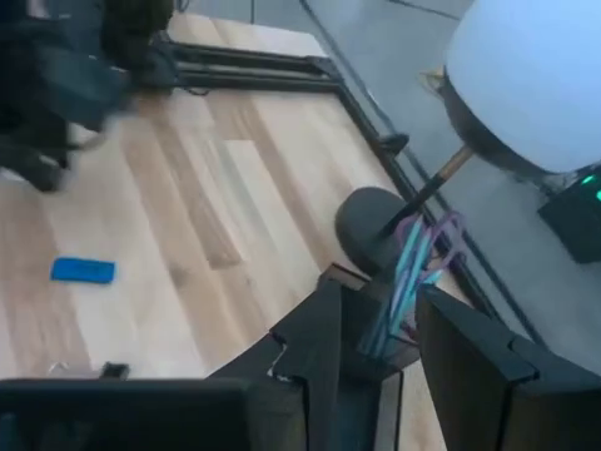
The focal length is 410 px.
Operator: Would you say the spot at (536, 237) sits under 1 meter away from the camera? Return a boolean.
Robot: False
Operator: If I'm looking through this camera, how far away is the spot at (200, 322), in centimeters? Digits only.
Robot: 41.7
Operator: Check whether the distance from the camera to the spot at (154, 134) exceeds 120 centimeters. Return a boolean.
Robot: False
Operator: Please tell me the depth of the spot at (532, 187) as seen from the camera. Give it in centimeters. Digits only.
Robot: 290.1
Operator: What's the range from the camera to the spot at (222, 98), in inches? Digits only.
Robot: 24.6
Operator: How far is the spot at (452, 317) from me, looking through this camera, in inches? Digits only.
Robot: 3.2
